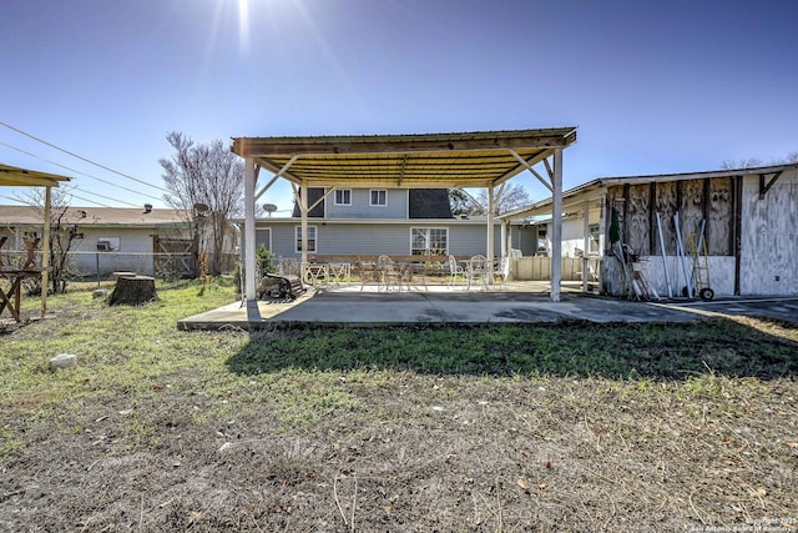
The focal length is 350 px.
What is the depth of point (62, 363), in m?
3.644
